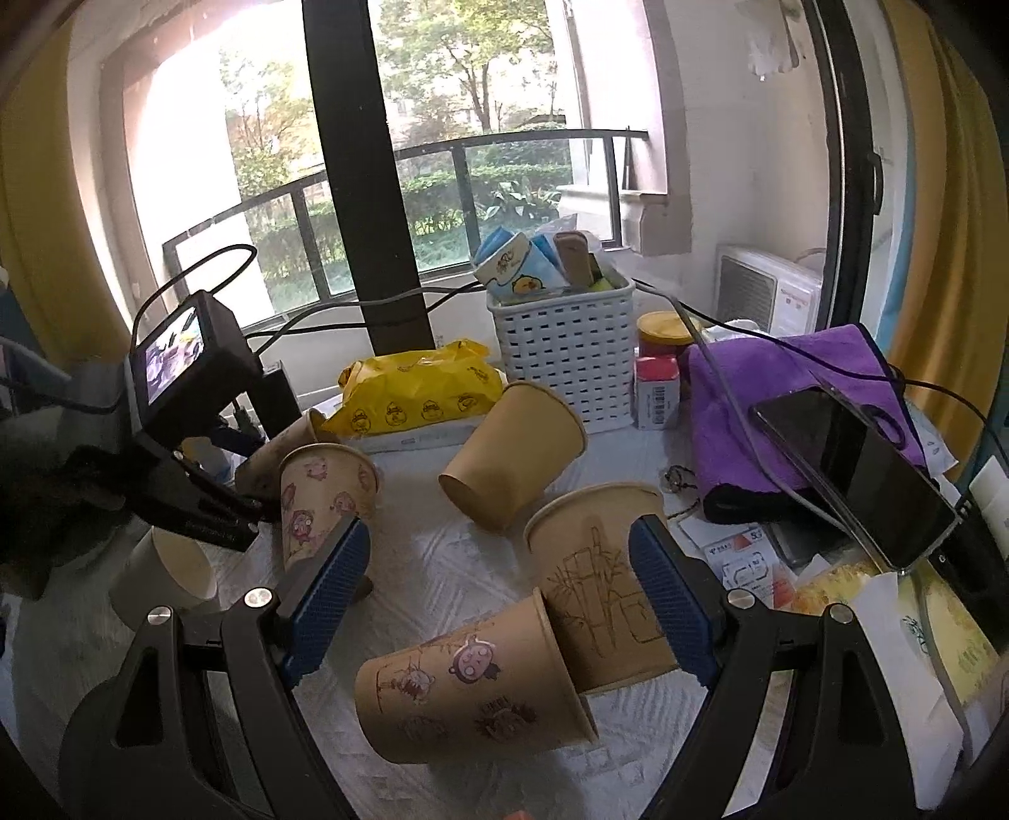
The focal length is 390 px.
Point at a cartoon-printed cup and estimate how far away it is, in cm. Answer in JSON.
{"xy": [466, 687], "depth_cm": 10.8}
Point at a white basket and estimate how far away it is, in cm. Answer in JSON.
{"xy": [567, 340], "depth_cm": 25.7}
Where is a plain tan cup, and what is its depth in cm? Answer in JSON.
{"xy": [518, 447], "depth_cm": 22.7}
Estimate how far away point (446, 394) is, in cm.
29.4
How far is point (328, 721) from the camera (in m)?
0.143
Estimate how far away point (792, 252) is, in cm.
154.2
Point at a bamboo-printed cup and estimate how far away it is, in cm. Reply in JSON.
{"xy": [600, 581], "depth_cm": 13.7}
